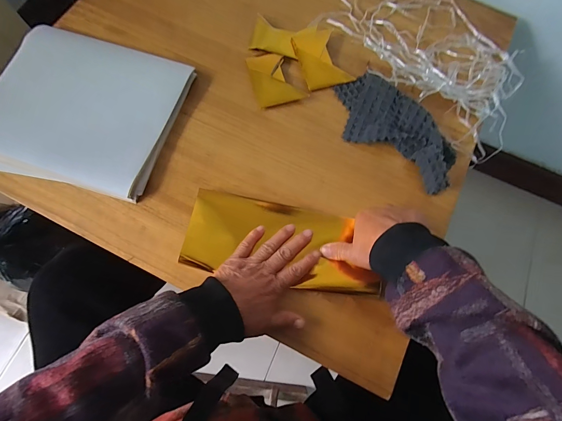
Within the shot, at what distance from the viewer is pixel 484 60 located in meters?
0.471

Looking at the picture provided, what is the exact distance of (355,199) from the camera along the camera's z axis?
1.363 feet

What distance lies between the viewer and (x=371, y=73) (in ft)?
1.456

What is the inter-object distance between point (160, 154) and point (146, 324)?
23.9 cm

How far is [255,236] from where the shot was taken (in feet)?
1.246

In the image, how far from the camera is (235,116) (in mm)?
444

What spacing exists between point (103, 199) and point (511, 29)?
710 mm

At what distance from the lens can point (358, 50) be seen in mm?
485

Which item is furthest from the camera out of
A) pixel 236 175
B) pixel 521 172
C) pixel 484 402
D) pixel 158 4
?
pixel 521 172

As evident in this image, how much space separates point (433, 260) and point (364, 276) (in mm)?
138

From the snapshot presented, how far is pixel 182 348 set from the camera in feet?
0.873

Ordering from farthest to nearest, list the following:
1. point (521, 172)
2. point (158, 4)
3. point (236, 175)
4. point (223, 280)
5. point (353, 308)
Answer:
point (521, 172) → point (158, 4) → point (236, 175) → point (353, 308) → point (223, 280)

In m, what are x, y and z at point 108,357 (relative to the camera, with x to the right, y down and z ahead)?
(-0.144, 0.123, 0.251)

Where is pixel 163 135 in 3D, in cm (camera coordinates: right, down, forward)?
(-16.4, -10.4, 41.7)

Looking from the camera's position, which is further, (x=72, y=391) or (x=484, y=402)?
(x=72, y=391)

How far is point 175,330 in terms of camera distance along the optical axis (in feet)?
0.878

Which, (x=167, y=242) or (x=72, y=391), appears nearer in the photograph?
(x=72, y=391)

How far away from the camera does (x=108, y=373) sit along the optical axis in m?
0.244

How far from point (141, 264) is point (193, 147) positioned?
17.1cm

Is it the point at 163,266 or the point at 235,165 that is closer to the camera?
the point at 163,266

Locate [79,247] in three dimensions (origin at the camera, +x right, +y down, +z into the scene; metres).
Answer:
(-0.314, 0.058, 0.466)

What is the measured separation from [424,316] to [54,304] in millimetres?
495

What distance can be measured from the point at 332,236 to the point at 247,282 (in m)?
0.136
